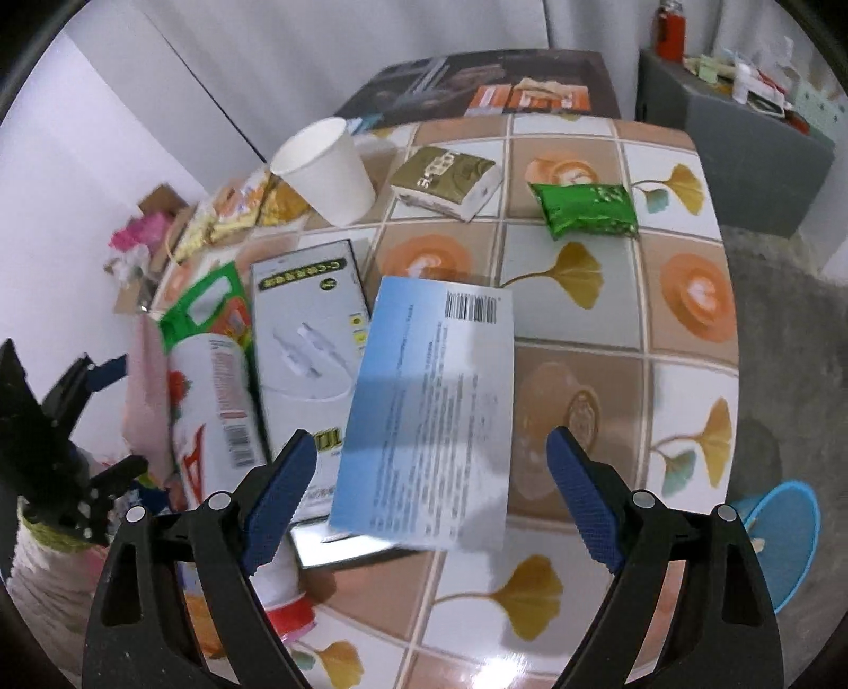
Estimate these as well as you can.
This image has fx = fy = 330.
Question: For a two-finger grasp, how wide is the smooth paper box at 429,414?
Answer: 7.0 cm.

Question: Estimate the camera's range to the glossy tablecloth at 683,296.
Answer: 16.7 cm.

Question: Depth to the smooth paper box at 429,414, please.
Answer: 13.8 cm.

